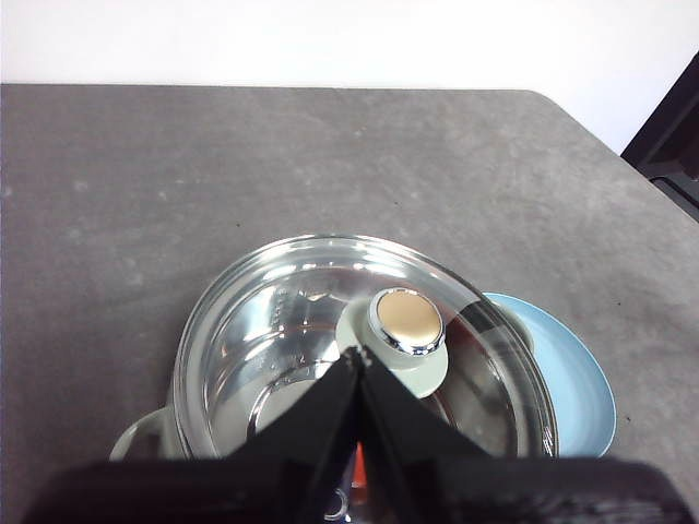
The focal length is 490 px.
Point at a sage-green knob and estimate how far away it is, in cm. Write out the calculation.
Location: (406, 326)
Endpoints: (350, 303), (447, 362)
Span in pixels = √((447 - 350)² + (362 - 303)²) = 114 px
True span ≈ 6.6 cm
Depth = focal length · true span / span in pixels = 490 · 6.6 / 114 = 28.4 cm
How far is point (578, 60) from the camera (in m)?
1.110
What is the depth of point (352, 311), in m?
0.295
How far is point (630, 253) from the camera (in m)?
0.757
